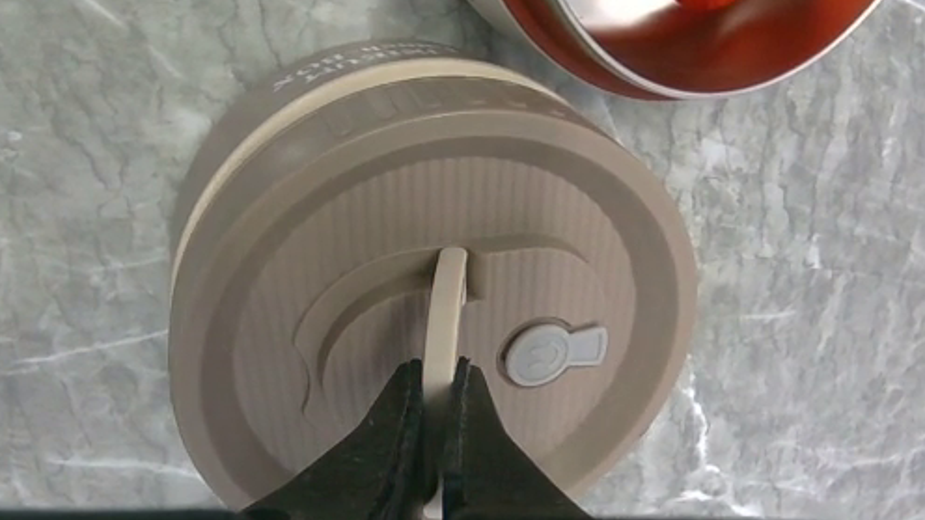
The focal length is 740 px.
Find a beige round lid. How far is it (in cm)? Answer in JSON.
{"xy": [373, 157], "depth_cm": 13.4}
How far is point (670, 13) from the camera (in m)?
0.200
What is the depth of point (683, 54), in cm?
18.5
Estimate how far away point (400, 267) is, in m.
0.148
